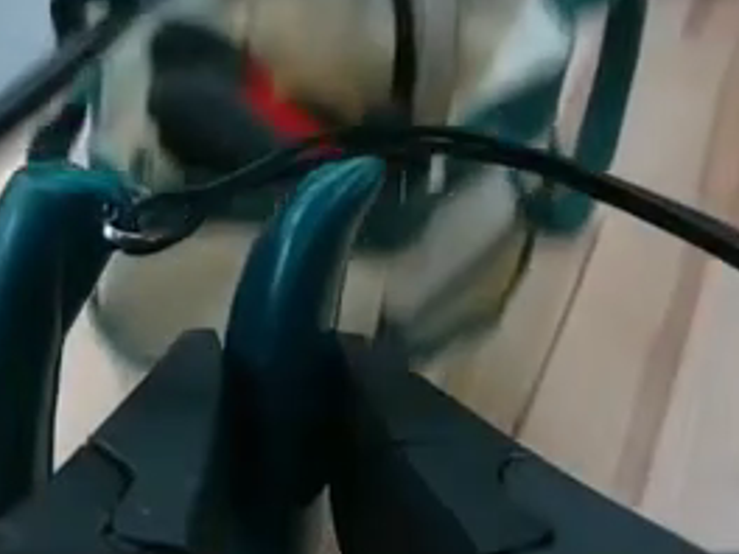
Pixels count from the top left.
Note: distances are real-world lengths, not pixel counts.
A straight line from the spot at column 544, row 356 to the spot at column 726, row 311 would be 7.3 cm long.
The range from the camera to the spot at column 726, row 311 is 39.1 cm.
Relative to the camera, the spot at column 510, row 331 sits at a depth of 39.5 cm.
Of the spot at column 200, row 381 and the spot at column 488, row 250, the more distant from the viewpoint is the spot at column 488, row 250.
